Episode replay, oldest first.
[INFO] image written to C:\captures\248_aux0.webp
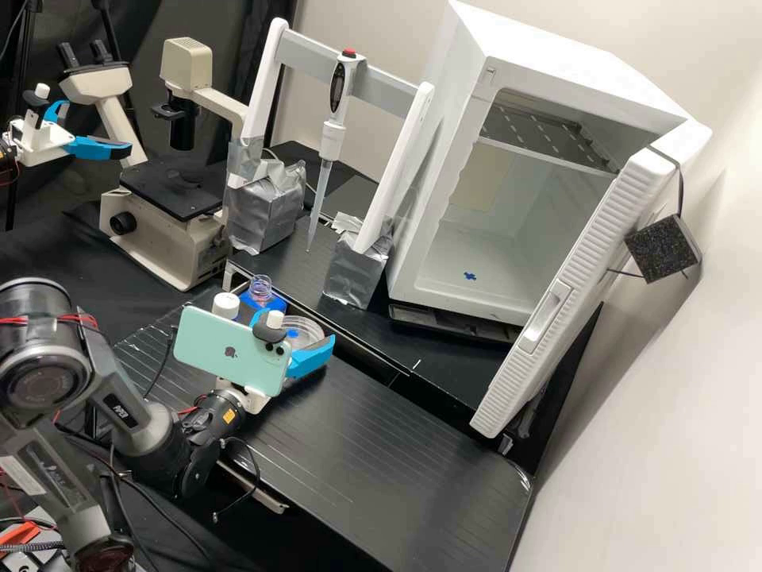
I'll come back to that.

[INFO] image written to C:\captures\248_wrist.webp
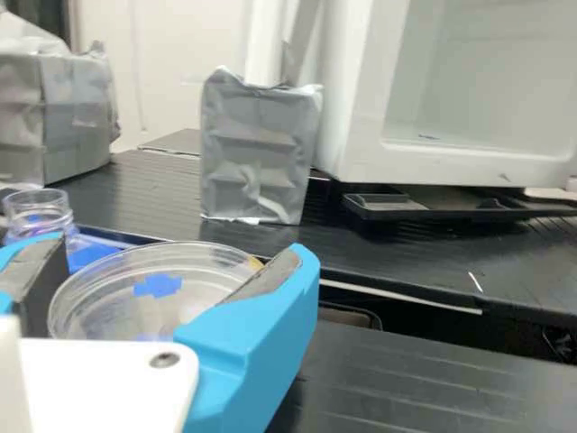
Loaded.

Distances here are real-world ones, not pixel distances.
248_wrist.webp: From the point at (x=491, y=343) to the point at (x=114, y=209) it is 31.0 centimeters.
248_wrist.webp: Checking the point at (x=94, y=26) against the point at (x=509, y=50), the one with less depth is the point at (x=509, y=50).
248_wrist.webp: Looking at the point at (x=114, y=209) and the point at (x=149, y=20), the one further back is the point at (x=149, y=20).
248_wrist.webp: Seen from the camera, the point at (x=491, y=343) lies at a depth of 27.0 centimeters.
